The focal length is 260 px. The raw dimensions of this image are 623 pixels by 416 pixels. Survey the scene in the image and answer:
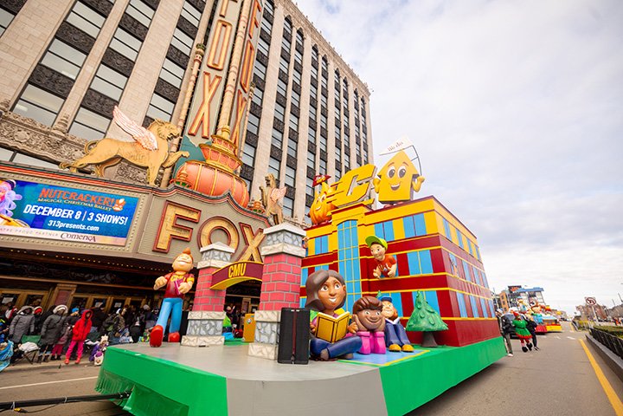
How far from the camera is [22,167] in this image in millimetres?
9609

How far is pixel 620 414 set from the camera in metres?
4.36

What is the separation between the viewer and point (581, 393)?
5641mm

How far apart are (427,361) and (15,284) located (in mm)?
15821

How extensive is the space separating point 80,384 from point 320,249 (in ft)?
24.3

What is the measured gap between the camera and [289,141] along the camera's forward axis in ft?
81.1

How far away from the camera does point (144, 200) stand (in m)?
11.2

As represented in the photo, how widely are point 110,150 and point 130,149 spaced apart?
2.43 feet

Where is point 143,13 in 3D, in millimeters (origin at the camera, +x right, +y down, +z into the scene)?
(-11299, -13042, 17531)

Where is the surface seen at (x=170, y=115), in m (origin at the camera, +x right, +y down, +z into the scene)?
(-9.20, -6.03, 17.09)

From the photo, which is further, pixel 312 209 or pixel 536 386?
pixel 312 209

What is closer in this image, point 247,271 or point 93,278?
point 247,271

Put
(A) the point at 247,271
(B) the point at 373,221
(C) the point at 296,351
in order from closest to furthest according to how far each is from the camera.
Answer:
(C) the point at 296,351 < (A) the point at 247,271 < (B) the point at 373,221

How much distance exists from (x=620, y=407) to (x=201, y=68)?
23489mm

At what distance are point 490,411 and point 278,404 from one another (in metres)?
4.52

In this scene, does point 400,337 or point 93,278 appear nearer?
point 400,337

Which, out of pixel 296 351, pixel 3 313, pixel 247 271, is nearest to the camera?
pixel 296 351

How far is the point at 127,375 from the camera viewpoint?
13.0 feet

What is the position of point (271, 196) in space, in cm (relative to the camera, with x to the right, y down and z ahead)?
(-248, -72, 1608)

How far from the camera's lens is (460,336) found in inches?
262

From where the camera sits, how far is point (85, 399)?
10.6 ft

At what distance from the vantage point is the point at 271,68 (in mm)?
24203

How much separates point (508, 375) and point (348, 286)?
5111mm
